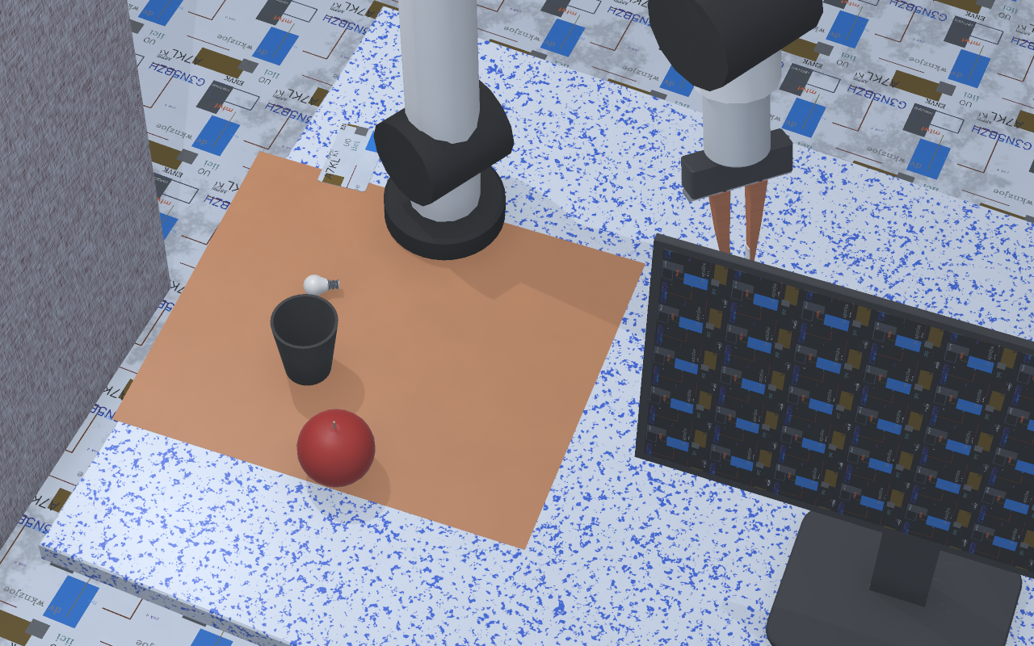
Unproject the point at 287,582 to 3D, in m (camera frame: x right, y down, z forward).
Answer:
(-0.221, 0.250, 2.541)

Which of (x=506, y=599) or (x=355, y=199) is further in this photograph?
(x=355, y=199)

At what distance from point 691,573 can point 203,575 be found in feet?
1.546

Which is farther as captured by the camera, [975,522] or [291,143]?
[291,143]

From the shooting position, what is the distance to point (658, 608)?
8.299ft

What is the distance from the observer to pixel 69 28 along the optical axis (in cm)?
308.0

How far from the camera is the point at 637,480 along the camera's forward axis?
2.616 meters

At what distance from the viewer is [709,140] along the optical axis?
7.362 ft

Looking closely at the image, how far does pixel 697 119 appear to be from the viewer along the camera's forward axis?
2.897 metres

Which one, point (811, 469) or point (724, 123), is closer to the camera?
point (724, 123)

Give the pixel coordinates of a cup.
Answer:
(305,337)

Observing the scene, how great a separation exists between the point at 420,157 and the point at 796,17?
0.597 metres

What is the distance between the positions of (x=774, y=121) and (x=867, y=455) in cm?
157.6

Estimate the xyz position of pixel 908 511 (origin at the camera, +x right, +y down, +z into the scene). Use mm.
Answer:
(355, 171, 2390)

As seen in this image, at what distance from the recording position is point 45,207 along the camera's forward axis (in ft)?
10.453

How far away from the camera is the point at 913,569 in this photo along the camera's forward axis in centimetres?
248.0

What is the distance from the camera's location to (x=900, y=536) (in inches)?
95.55

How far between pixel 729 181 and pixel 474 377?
50.6 cm
